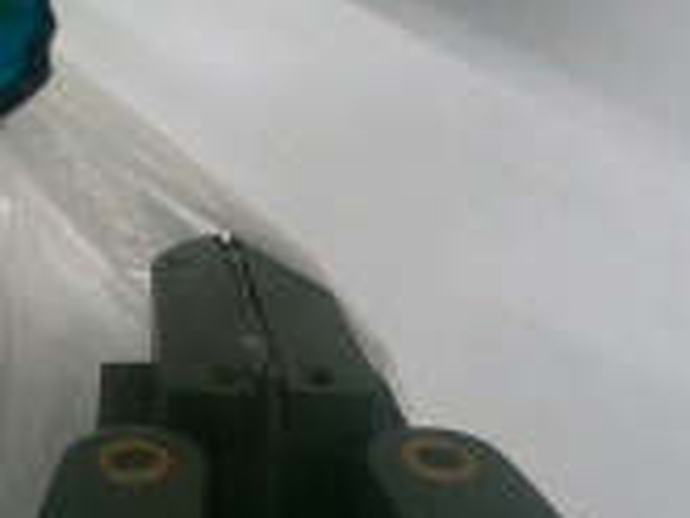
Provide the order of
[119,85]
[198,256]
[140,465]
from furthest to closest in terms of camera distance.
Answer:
[119,85] > [198,256] > [140,465]

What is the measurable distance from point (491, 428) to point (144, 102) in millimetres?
60

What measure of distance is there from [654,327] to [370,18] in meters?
0.05

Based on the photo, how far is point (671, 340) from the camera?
4.64 inches

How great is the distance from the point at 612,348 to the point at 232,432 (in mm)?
58

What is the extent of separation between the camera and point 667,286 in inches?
4.71

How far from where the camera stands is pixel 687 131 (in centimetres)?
12.5

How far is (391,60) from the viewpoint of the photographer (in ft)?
0.41

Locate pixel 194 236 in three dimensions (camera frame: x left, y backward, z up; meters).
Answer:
(0.016, -0.098, 0.003)

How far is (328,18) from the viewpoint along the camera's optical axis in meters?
0.13

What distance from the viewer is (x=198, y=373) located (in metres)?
0.08

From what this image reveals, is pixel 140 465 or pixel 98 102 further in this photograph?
pixel 98 102

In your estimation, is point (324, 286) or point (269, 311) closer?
point (269, 311)

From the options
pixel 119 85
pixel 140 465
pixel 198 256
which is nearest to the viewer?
pixel 140 465

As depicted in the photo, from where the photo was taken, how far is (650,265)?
0.12 metres

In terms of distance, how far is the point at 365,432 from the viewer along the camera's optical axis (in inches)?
3.08

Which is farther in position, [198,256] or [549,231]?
[549,231]

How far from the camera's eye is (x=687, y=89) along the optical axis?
12.6 cm

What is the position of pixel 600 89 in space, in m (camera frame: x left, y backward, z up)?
(-0.031, -0.126, 0.022)

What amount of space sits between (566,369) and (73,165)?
63 mm

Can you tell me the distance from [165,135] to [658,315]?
6.3 cm

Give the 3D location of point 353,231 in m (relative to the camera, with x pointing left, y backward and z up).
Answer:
(0.000, -0.119, 0.003)
